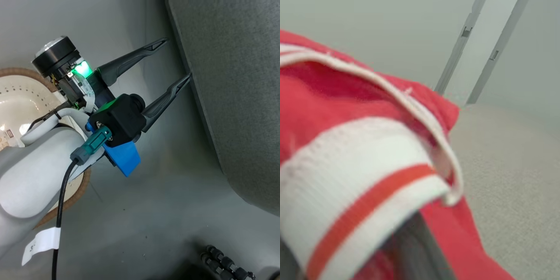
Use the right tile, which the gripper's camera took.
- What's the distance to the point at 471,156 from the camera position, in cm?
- 44 cm
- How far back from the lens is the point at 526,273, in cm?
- 27 cm
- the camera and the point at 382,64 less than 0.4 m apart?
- No
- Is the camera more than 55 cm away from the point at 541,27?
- Yes
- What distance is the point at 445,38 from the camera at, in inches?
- 42 in
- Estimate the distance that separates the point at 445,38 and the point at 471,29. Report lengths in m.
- 0.18 m
